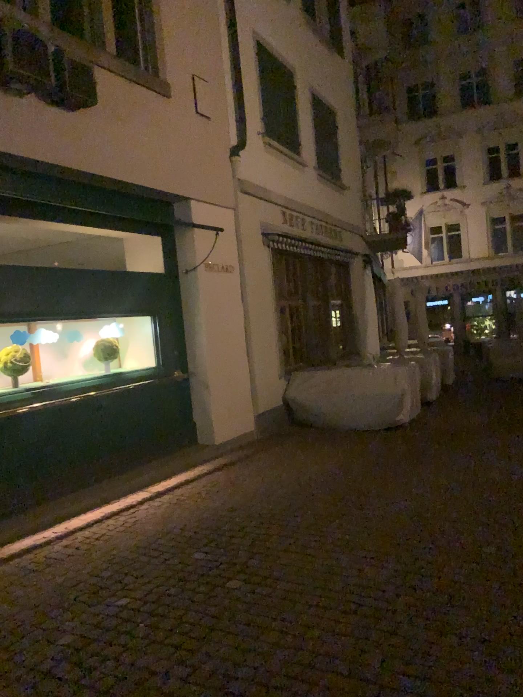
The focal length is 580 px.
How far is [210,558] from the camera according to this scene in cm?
402

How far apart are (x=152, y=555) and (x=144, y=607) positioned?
2.47 ft

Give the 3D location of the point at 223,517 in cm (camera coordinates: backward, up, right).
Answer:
(-485, -147, -31)

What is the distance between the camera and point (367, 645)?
2.86 metres

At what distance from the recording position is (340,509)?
16.2ft

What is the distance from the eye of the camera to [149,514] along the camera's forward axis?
196 inches

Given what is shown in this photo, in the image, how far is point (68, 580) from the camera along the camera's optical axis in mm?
3787

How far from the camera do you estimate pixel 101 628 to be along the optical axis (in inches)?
124

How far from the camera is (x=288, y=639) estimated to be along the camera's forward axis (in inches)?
116

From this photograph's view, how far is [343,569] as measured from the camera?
12.3ft

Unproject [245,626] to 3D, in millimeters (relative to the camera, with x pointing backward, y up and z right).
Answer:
(-3088, -1514, -80)

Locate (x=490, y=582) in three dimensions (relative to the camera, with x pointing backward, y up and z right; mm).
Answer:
(-3479, -1446, 1375)

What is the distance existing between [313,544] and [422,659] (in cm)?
150

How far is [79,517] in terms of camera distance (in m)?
4.91
